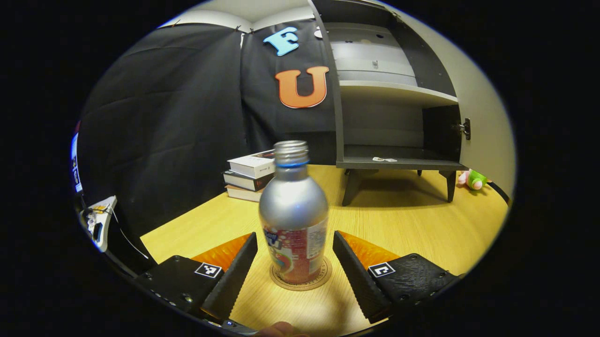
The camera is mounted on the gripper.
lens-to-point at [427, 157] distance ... 0.317 m
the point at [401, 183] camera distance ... 0.447 m
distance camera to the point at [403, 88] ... 0.220 m
